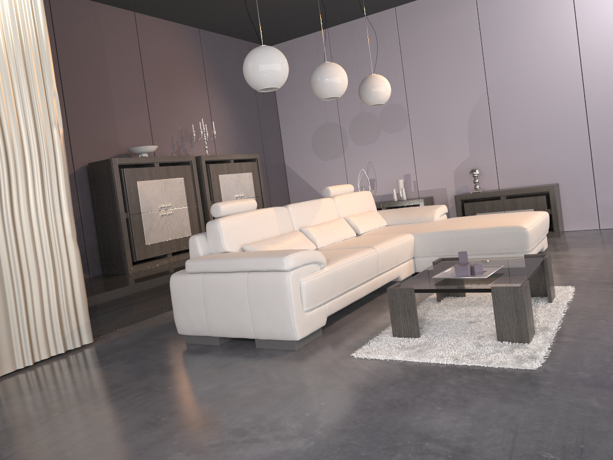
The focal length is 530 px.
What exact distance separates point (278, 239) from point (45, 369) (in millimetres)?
1654

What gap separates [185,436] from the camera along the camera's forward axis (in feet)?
6.63

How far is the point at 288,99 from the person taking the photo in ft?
25.4

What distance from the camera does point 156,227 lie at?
5183 millimetres

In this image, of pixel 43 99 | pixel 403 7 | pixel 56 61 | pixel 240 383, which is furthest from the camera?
pixel 403 7

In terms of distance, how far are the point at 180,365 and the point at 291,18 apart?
4948mm

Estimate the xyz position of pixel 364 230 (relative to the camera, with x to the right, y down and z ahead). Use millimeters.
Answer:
(512, 235, 4696)

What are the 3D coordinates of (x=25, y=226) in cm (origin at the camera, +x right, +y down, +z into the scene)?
(-177, 14, 334)

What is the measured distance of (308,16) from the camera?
6.67 meters

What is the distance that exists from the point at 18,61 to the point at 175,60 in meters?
2.91

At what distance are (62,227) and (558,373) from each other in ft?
9.96

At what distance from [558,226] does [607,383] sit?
3957 millimetres

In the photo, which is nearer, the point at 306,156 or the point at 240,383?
the point at 240,383

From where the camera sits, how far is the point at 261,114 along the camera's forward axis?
296 inches

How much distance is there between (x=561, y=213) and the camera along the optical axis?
5844 mm

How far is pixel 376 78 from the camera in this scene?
4.90 meters

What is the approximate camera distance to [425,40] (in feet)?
21.6

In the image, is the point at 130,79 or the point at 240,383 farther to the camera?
the point at 130,79

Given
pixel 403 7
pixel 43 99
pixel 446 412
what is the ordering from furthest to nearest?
pixel 403 7, pixel 43 99, pixel 446 412

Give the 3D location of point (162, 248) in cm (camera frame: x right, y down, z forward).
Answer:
(-142, 44, 523)

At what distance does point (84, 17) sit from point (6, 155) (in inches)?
97.7

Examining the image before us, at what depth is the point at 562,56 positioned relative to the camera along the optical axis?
229 inches

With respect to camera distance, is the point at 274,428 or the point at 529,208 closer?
the point at 274,428
